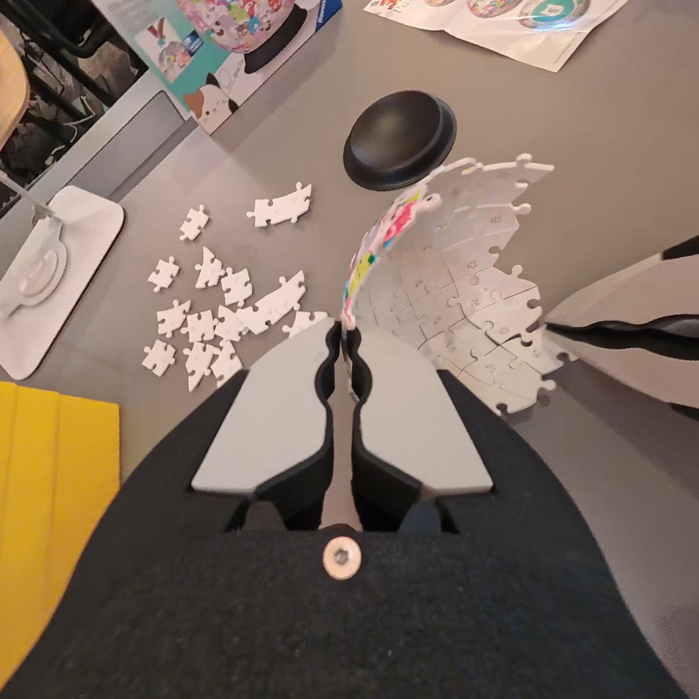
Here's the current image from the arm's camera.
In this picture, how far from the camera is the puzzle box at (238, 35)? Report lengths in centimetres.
28.3 centimetres
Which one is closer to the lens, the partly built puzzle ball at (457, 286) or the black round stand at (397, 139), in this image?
The partly built puzzle ball
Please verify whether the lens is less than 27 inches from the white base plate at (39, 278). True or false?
True
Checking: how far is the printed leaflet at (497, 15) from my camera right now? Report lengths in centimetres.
24.2 centimetres
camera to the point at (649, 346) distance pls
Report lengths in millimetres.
124 millimetres
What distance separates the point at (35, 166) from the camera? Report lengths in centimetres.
185.8 centimetres
